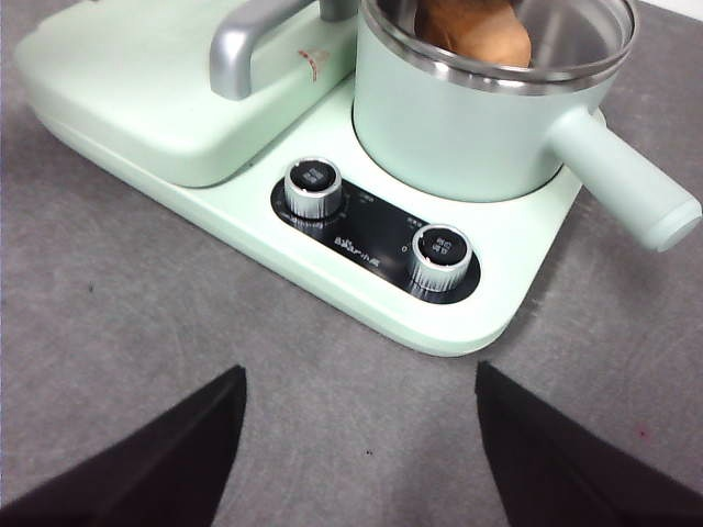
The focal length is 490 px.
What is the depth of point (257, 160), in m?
0.315
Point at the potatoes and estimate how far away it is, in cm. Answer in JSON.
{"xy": [475, 30], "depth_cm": 28.7}
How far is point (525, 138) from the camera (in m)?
0.270
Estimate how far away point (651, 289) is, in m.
0.352
